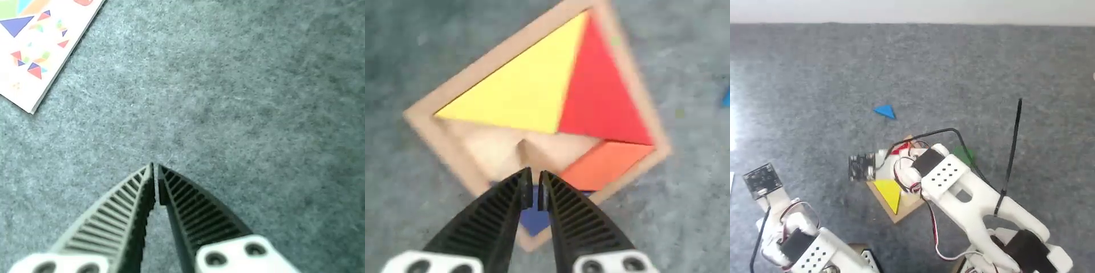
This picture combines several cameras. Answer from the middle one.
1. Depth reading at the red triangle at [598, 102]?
6.6 inches.
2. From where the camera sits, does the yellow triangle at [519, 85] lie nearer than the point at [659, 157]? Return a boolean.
true
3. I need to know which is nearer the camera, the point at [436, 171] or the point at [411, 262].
Should be the point at [411, 262].
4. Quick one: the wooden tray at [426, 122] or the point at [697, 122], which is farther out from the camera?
The point at [697, 122] lies farther out.
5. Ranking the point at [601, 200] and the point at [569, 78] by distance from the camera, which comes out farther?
Farther: the point at [601, 200]
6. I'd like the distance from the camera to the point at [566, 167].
7.2 inches.
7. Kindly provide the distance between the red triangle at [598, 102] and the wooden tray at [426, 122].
Looks like 4.1 inches.
